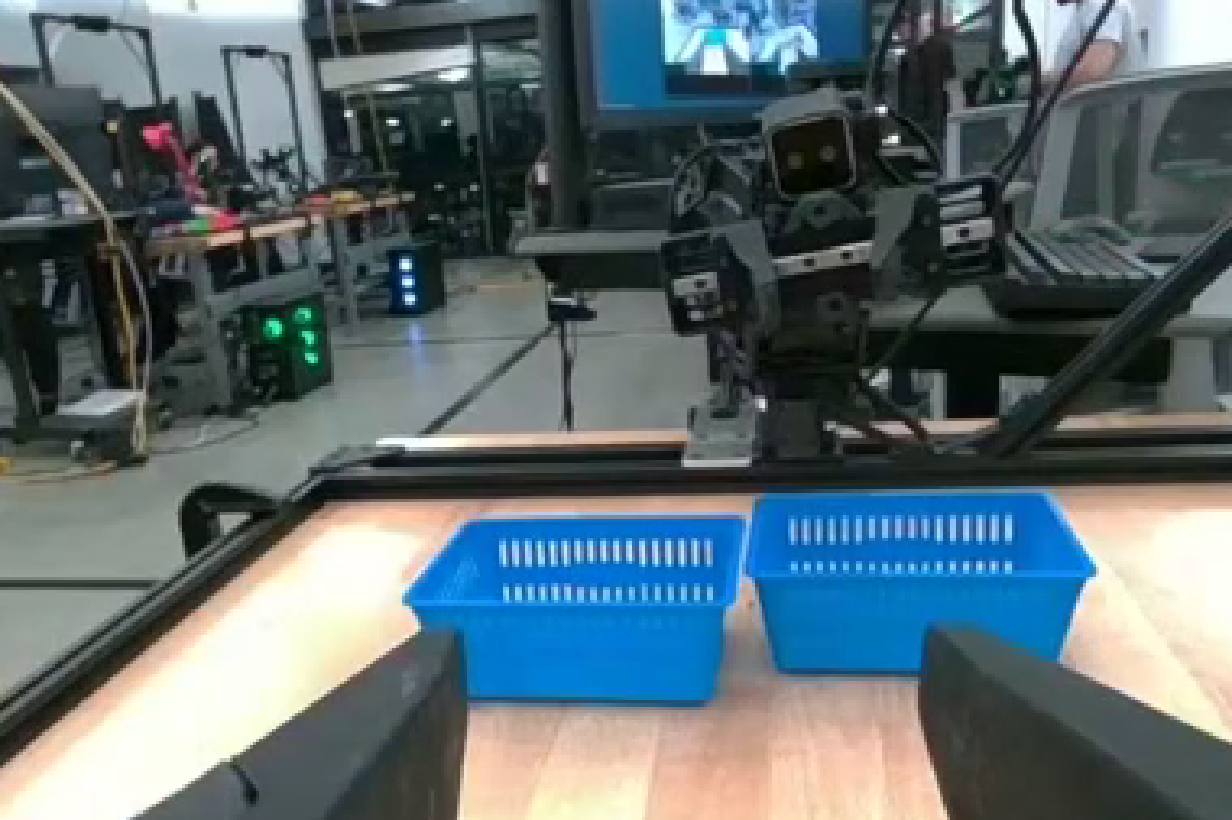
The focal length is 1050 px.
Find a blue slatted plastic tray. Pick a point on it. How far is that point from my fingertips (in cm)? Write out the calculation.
Where the fingertips would meet: pixel (690, 661), depth ≈ 11.0 cm
Blue slatted plastic tray: pixel (617, 630), depth ≈ 46.3 cm
Forward = object depth - fingertip depth = 46.3 - 11.0 = 35.3 cm
Right of the fingertips ≈ 0.1 cm
Down from the fingertips ≈ 4.8 cm
Straight-line distance = sqrt(forward^2 + right^2 + down^2) = sqrt(35.3^2 + 0.1^2 + 4.8^2) = 35.6 cm
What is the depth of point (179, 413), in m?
4.756
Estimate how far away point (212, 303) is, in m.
4.633
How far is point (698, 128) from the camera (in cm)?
115.8
